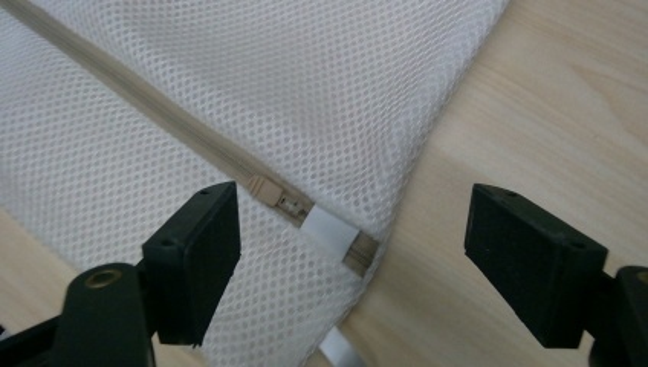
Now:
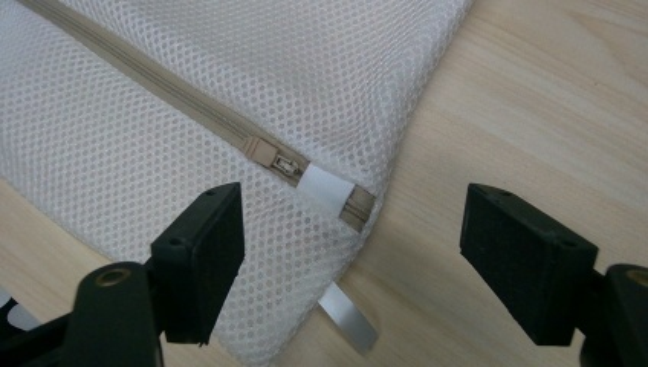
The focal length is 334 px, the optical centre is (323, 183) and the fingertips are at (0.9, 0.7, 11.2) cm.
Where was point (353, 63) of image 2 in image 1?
[361, 105]
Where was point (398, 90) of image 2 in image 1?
[404, 138]
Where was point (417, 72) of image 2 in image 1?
[424, 120]
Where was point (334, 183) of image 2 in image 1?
[339, 227]
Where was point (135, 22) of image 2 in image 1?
[143, 54]
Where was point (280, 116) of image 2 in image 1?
[286, 157]
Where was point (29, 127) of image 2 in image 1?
[30, 155]
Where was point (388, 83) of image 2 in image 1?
[396, 130]
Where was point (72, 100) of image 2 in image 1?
[76, 129]
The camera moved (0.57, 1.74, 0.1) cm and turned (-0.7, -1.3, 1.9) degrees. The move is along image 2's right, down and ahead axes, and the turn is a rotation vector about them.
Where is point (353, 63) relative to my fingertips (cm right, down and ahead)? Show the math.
In image 1: (361, 105)
Lens distortion: small
Corrected for the turn = (361, 105) rotated by (0.7, 1.3, -1.9) degrees = (366, 99)
Disparity in y = 99 − 63 = 36 px
Pixels from centre = 99 − 183 = -84 px
Depth = (focal length × move down − pixels from centre × move ahead) / disparity = (334 × 1.74 − (-84) × 0.1) / 36 = (581.16 − (-8.4)) / 36 = 589.56 / 36 = 16.4 cm
Right of the camera = (x − centre x) × depth / focal length = (353 − 323) × 16.4 / 334 = 1.5 cm
Down from the camera = (y − centre y) × depth / focal length = (63 − 183) × 16.4 / 334 = -5.9 cm
Offset = (right, down, depth) − fingertips = (1.5, -5.9, 16.4) − (0.9, 0.7, 11.2) = (0.6, -6.6, 5.2) cm
Between the fingers? no
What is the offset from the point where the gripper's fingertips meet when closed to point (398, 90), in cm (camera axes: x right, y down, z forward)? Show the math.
In image 1: (404, 138)
Lens distortion: small
Corrected for the turn = (404, 138) rotated by (0.7, 1.3, -1.9) degrees = (411, 131)
Disparity in y = 131 − 90 = 41 px
Pixels from centre = 131 − 183 = -52 px
Depth = (focal length × move down − pixels from centre × move ahead) / disparity = (334 × 1.74 − (-52) × 0.1) / 41 = (581.16 − (-5.2)) / 41 = 586.36 / 41 = 14.3 cm
Right of the camera = (x − centre x) × depth / focal length = (398 − 323) × 14.3 / 334 = 3.2 cm
Down from the camera = (y − centre y) × depth / focal length = (90 − 183) × 14.3 / 334 = -4.0 cm
Offset = (right, down, depth) − fingertips = (3.2, -4.0, 14.3) − (0.9, 0.7, 11.2) = (2.3, -4.7, 3.1) cm
Between the fingers? no
